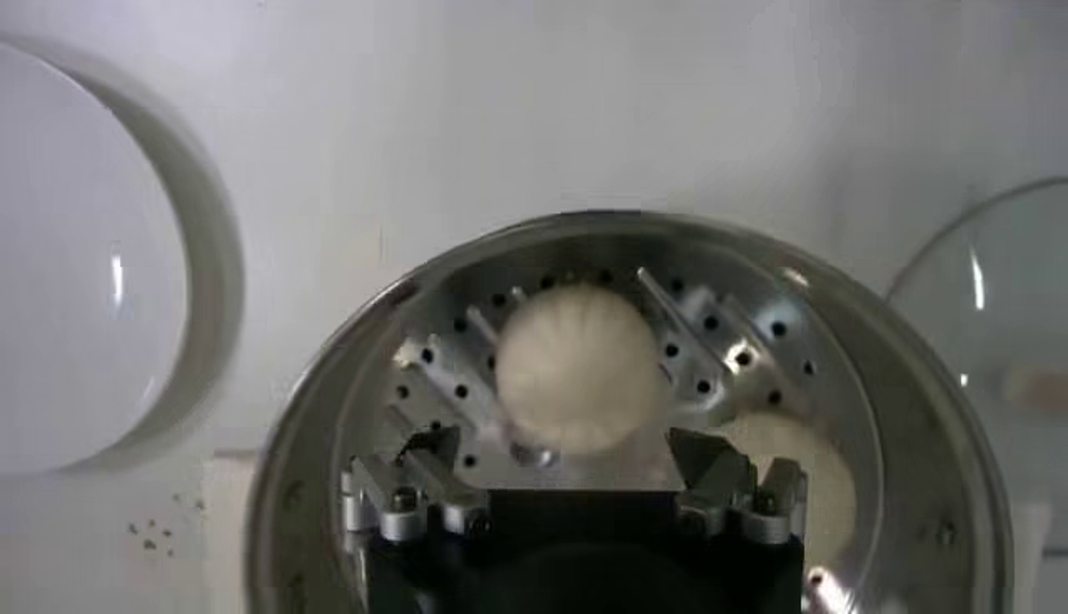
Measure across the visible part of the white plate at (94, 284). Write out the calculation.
True span ≈ 26.8 cm
Edge pixels: (94, 97), (94, 452)
Span in the image = 452 − 97 = 355 px
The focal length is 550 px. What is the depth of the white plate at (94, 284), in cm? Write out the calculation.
Distance = focal length × true span / span in the image = 550 × 26.8 / 355 = 41.5 cm
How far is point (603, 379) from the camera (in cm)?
22.3
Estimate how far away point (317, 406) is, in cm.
22.1
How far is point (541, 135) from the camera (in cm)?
39.5
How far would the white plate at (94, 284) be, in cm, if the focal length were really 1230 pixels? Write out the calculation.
Distance = focal length × true span / span in the image = 1230 × 26.8 / 355 = 92.9 cm
